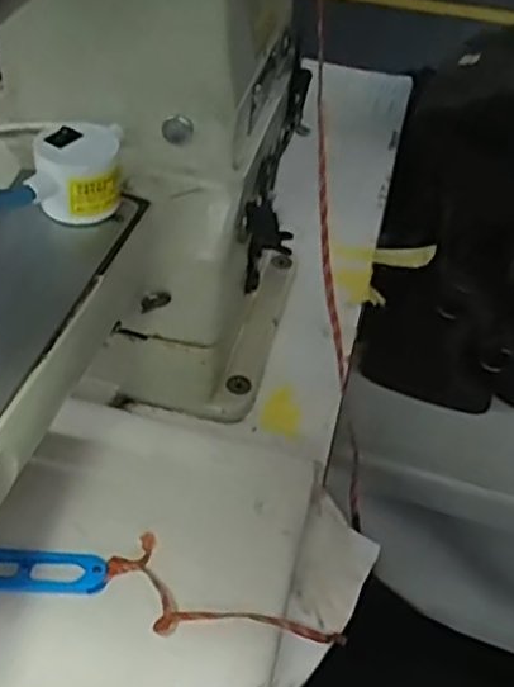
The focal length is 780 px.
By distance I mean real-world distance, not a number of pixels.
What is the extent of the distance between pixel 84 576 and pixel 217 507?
7.6cm

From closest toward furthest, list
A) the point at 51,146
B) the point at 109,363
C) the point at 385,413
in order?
1. the point at 51,146
2. the point at 109,363
3. the point at 385,413

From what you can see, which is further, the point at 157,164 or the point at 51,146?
the point at 157,164

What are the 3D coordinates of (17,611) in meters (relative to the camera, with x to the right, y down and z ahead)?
(-0.112, 0.125, 0.359)

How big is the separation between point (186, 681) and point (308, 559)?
10.1 cm

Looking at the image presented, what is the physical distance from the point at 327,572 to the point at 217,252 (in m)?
0.181

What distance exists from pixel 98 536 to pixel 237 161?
199 mm

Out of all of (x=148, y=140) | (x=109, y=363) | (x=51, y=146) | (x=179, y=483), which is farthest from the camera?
(x=109, y=363)

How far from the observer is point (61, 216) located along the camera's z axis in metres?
0.343

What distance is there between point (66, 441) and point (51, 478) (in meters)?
0.023

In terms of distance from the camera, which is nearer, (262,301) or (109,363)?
(109,363)

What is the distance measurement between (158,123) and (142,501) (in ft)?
0.621

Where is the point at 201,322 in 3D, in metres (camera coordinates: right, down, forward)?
(-0.030, -0.011, 0.422)

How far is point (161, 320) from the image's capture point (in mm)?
426

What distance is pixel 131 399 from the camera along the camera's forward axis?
475mm

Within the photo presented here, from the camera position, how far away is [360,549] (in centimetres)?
44.4

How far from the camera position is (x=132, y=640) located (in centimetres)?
35.3

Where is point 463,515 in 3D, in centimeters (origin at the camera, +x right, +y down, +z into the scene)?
(19.3, 16.1, 73.3)

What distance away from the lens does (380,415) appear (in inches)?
30.12

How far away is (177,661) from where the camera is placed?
35.0 centimetres

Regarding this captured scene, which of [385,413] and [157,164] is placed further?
[385,413]

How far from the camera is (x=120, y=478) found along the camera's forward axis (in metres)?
0.410

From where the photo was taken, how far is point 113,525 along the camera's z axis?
1.286ft
